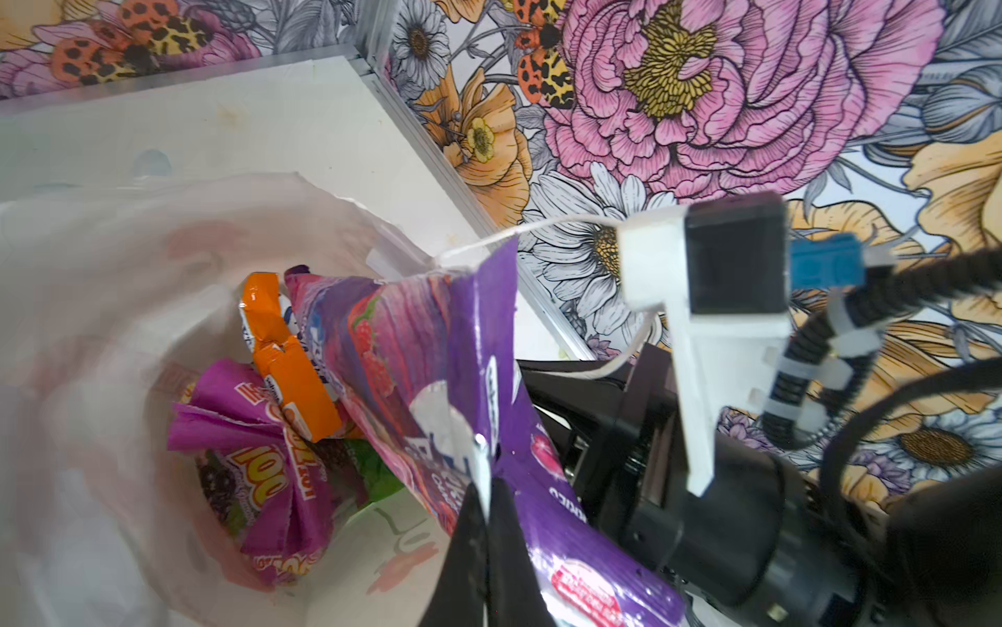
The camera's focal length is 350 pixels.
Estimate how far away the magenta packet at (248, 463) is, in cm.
20.8
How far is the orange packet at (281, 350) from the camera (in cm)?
25.1
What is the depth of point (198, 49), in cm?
43.6
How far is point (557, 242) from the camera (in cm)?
59.0
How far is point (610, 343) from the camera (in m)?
0.628
